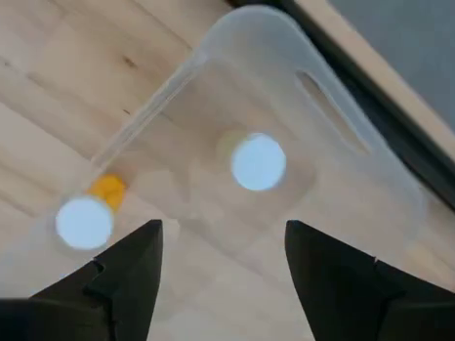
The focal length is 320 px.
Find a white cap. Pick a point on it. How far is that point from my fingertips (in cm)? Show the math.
Where the fingertips would meet: pixel (230, 230), depth ~ 10.9 cm
White cap: pixel (84, 220), depth ~ 15.3 cm
Ahead = object depth - fingertip depth = 15.3 - 10.9 = 4.4 cm
Right of the fingertips ~ -6.6 cm
Down from the fingertips ~ 0.3 cm
Straight-line distance = sqrt(ahead**2 + right**2 + down**2) = sqrt(4.4**2 + (-6.6)**2 + 0.3**2) = 7.9 cm
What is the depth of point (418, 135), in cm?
21.1
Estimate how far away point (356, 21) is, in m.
0.651
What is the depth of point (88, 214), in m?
0.152
